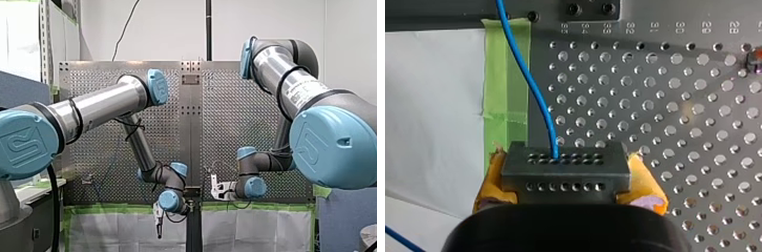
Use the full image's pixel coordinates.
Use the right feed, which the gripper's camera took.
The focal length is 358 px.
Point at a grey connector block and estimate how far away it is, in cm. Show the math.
Position in the image: (565, 165)
Endpoints: (501, 172), (628, 172)
Size in the image = 628 - 501 = 127 px
True size ~ 4.0 cm
Depth = focal length * true size / size in the image = 358 * 4.0 / 127 = 11.3 cm
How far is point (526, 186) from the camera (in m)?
0.11
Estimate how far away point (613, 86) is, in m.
0.32
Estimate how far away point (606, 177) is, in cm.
11.2
